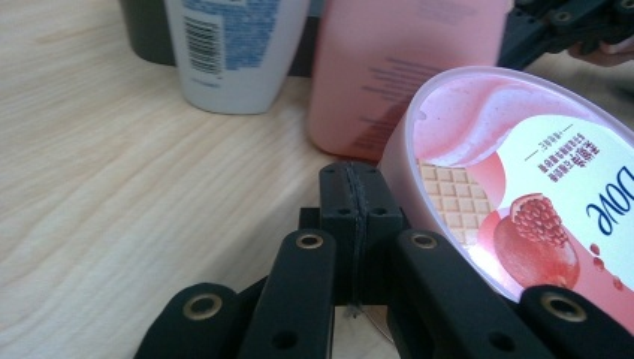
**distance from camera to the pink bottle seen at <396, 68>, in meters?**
0.121 m.

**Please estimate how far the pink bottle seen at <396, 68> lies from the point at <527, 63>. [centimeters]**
8.5 cm.

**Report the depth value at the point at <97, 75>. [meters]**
0.174 m.

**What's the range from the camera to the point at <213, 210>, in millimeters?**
144 mm.

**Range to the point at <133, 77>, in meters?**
0.178 m.

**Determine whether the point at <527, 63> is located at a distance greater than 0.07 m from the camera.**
Yes.

